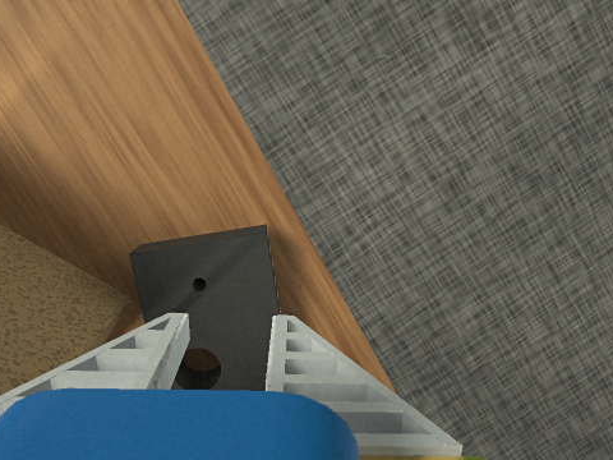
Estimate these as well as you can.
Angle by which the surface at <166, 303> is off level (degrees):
0
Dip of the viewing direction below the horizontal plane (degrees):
79
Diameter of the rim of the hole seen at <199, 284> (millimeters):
6
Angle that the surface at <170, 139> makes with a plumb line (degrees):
90
